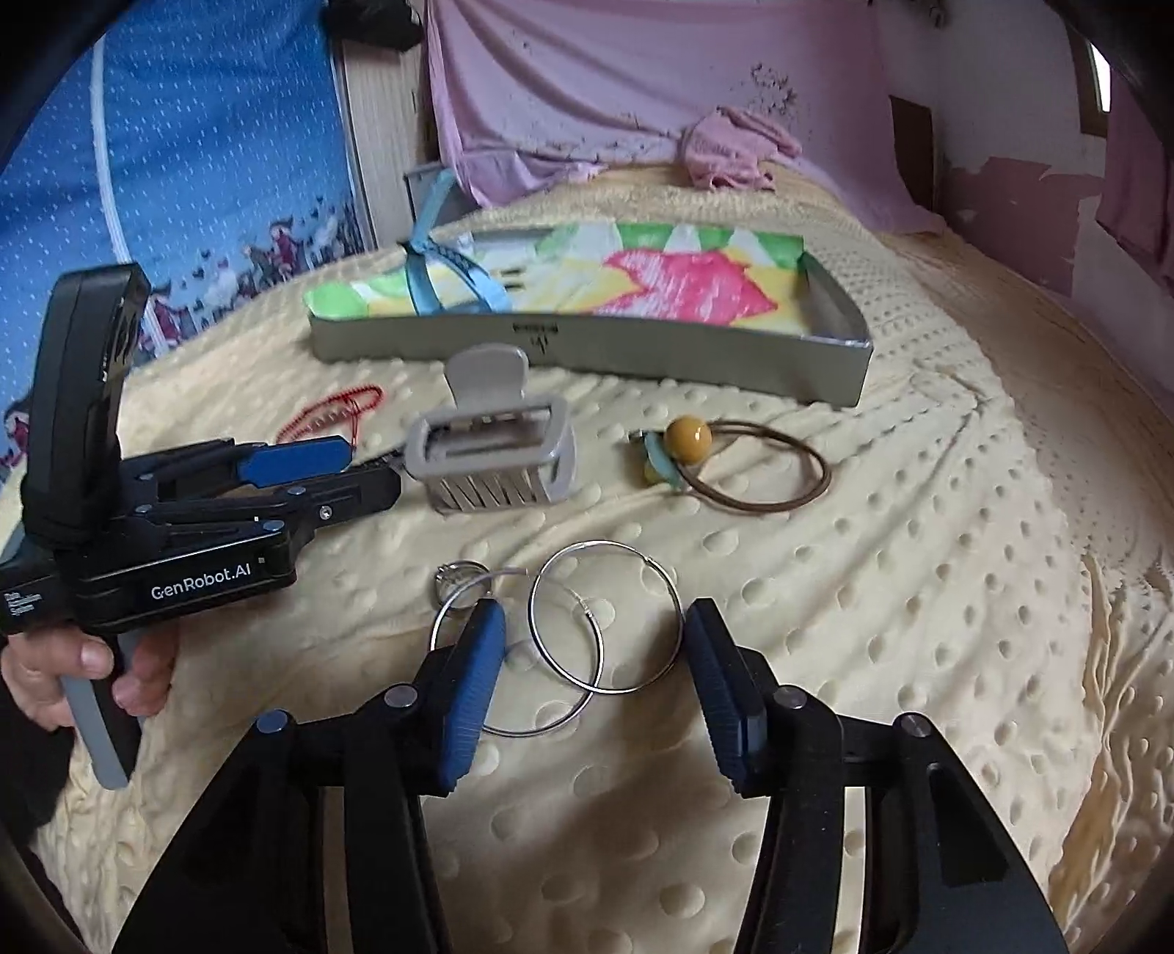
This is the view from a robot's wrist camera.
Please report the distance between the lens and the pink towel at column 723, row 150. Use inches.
35.7 inches

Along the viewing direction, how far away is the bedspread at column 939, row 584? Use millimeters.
121 millimeters

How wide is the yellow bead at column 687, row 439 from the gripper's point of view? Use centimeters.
1.7 centimeters

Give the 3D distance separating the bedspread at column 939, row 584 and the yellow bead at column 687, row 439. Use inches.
4.3 inches

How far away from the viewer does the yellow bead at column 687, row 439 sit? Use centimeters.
15.8 centimeters

